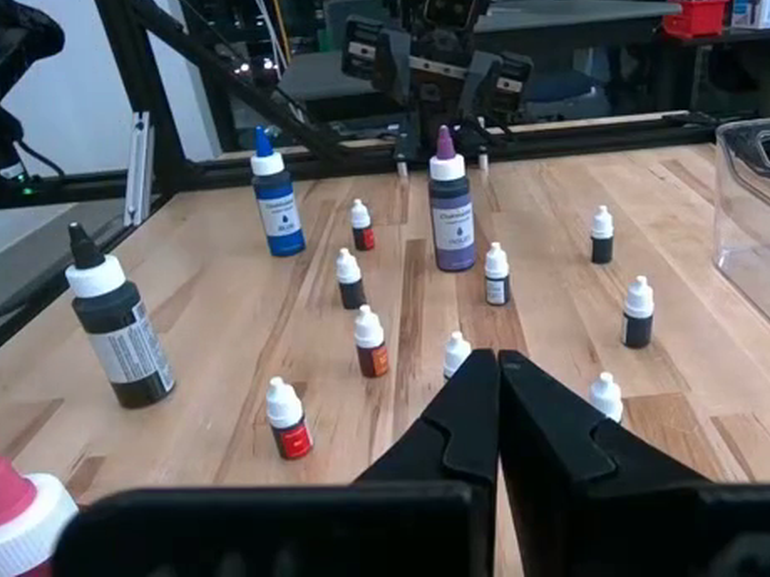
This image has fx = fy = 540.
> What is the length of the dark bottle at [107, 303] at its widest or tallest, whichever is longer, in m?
0.118
